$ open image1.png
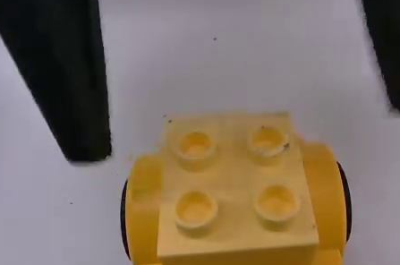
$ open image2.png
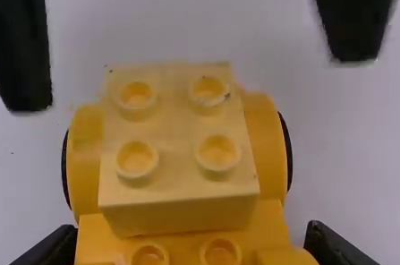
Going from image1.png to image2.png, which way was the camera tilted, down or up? down
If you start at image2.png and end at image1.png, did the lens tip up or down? up
